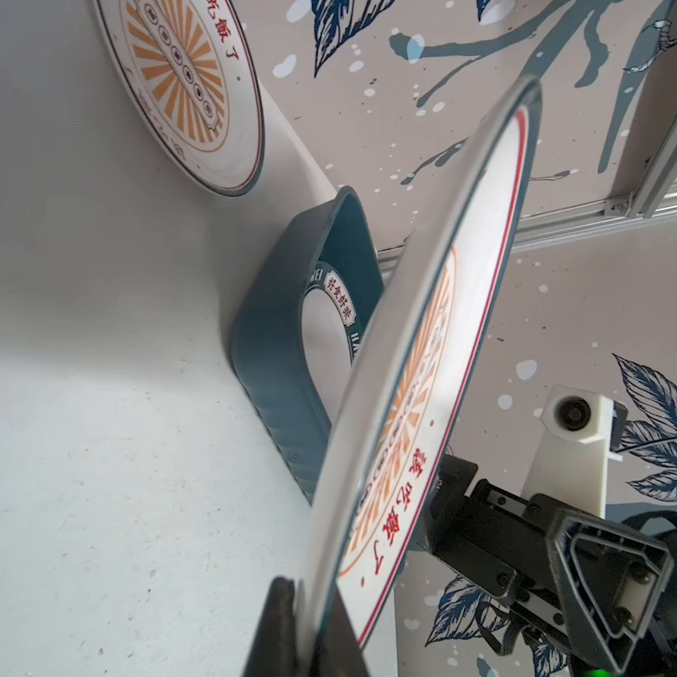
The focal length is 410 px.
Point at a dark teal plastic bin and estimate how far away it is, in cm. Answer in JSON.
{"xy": [275, 319], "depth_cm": 29.2}
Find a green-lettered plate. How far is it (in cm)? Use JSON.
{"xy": [325, 332], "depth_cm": 44.6}
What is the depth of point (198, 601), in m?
0.27
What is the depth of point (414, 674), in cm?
70.4
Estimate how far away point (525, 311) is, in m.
0.71
